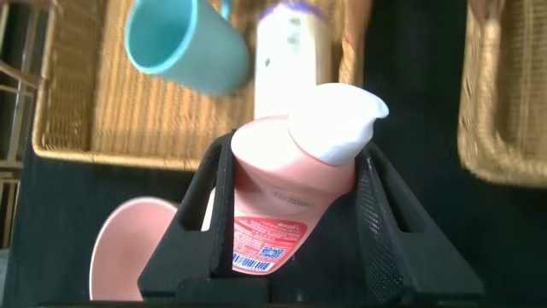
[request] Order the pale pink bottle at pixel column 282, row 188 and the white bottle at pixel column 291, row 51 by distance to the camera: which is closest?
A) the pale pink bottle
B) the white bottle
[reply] A) the pale pink bottle
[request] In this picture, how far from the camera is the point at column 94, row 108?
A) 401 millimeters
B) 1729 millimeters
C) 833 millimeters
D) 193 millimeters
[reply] A) 401 millimeters
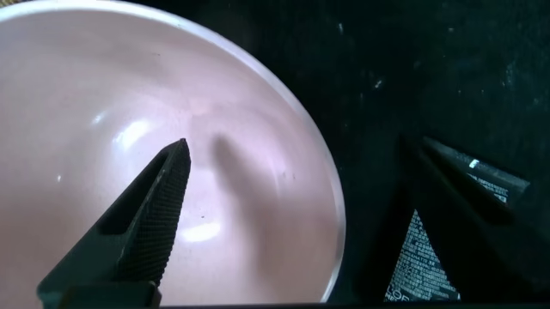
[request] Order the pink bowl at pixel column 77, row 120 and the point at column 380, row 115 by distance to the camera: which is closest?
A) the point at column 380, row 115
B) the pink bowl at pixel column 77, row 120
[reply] B) the pink bowl at pixel column 77, row 120
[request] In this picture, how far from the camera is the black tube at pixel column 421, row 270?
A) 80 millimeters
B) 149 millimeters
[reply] B) 149 millimeters
